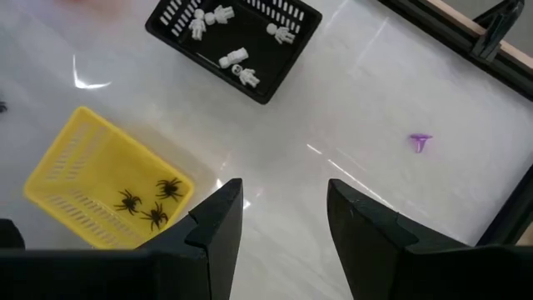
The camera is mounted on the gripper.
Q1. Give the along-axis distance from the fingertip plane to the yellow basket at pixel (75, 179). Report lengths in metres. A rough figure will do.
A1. 0.20

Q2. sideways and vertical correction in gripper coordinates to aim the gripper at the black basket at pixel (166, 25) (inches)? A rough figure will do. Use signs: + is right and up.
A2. -5, 3

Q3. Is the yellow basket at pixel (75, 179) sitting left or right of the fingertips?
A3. left

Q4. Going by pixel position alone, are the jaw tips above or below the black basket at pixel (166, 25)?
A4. below

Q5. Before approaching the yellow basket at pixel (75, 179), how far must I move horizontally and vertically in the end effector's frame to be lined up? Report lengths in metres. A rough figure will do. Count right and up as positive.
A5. -0.24, -0.09

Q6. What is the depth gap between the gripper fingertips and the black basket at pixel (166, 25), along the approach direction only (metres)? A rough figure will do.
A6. 0.24

